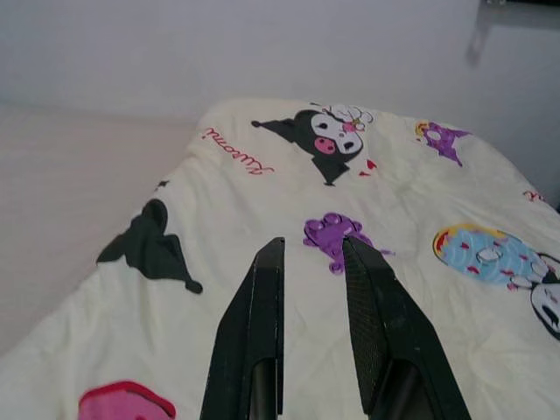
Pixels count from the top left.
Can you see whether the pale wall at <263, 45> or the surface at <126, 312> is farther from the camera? pale wall at <263, 45>
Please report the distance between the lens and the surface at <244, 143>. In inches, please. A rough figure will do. 25
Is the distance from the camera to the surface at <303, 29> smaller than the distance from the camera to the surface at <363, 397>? No.
